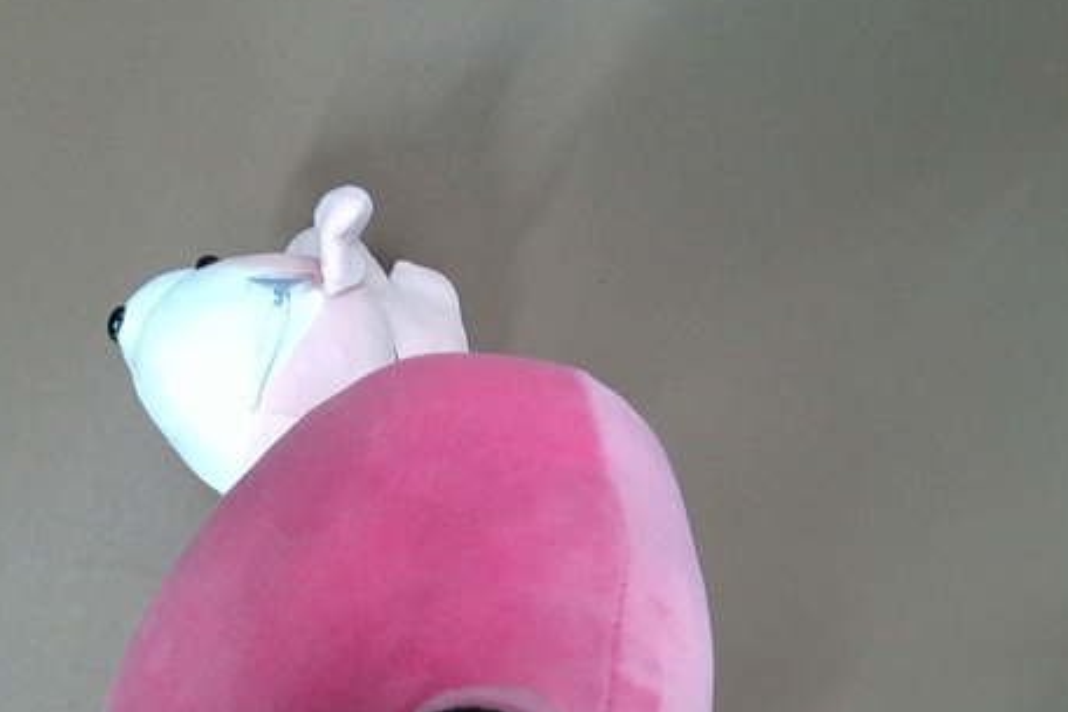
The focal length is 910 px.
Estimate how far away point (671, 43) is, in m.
0.45
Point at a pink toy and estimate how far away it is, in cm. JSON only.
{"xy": [439, 612], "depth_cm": 15.7}
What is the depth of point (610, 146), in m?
0.47
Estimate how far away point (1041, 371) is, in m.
0.51
